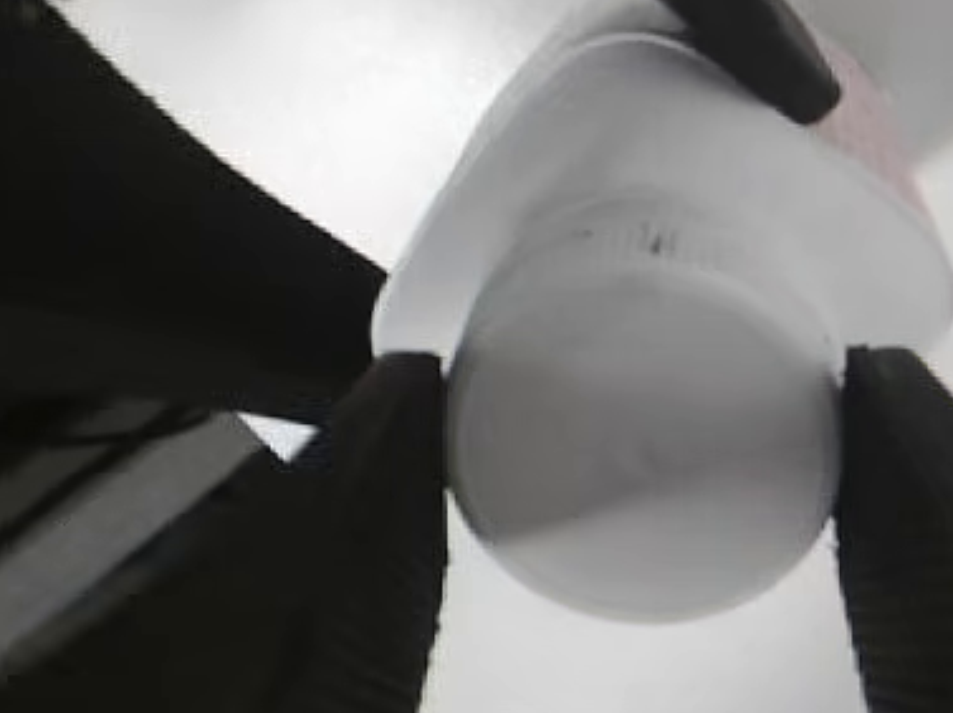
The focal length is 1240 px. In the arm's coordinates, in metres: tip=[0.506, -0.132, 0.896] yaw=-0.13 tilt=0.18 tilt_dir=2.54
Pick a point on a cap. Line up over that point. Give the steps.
Cap: at (643, 471)
Going straight down, the gripper lands at: (648, 444)
Offset right in the image ≈ 0.000 m
Offset up in the image ≈ -0.001 m
Image right, in the arm's axes = (cos(yaw), sin(yaw)) = (cos(-0.13), sin(-0.13)) = (0.992, -0.130)
Image up, in the arm's axes = (-sin(yaw), cos(yaw)) = (0.130, 0.992)
Move = offset right × image right + offset up × image up = 0.000 × (0.992, -0.130) + (-0.001) × (0.130, 0.992) = (0.000, -0.001) m
Goal = tip + move = (0.506, -0.132) + (0.000, -0.001) = (0.506, -0.133) m
Length of the move = √(0.000² + (-0.001)²) = 0.001 m
Lined up already (within 0.02 m)? 0.001 < 0.02, so yes
